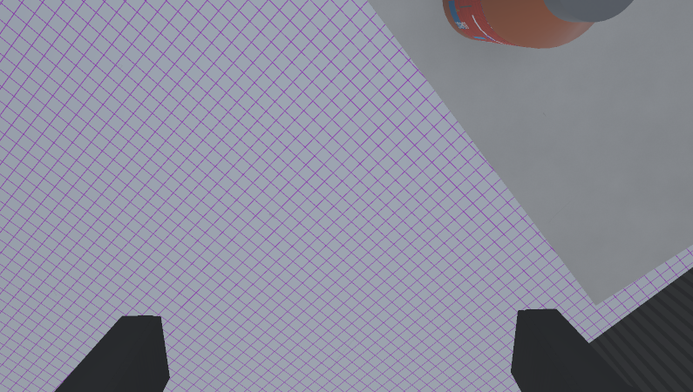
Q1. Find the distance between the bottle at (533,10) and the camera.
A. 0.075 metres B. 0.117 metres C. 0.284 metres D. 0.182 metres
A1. D

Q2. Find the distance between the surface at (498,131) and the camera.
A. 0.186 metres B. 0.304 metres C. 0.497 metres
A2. B

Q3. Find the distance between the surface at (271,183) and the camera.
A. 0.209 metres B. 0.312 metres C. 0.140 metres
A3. B

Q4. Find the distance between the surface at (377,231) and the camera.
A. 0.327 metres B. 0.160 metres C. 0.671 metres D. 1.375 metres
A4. A

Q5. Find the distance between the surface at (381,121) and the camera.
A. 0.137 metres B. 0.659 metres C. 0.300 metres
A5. C

